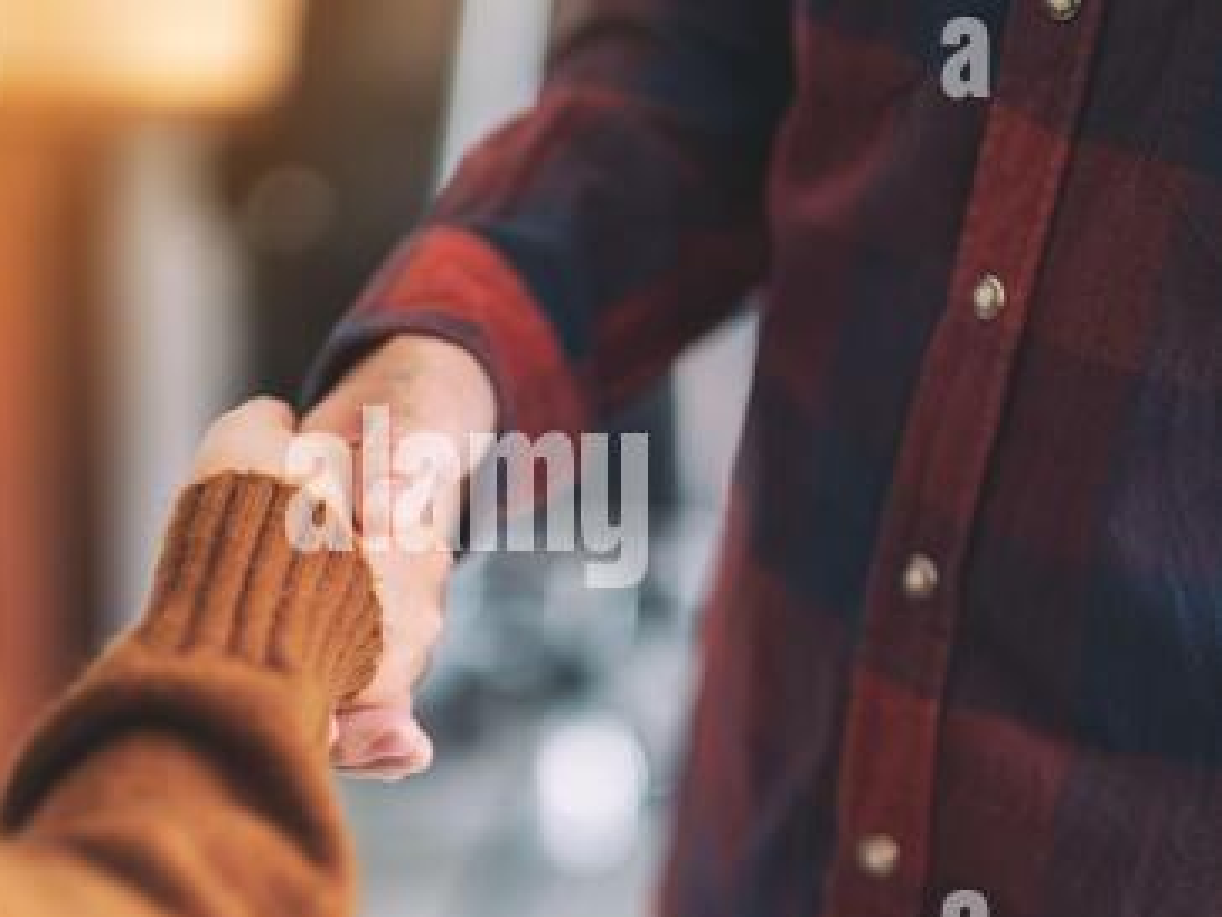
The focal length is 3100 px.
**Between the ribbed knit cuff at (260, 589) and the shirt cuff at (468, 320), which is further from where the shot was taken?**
The shirt cuff

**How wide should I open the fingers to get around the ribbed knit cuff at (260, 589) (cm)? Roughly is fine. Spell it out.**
Eight centimetres

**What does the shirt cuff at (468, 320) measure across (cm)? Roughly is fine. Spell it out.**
Ten centimetres

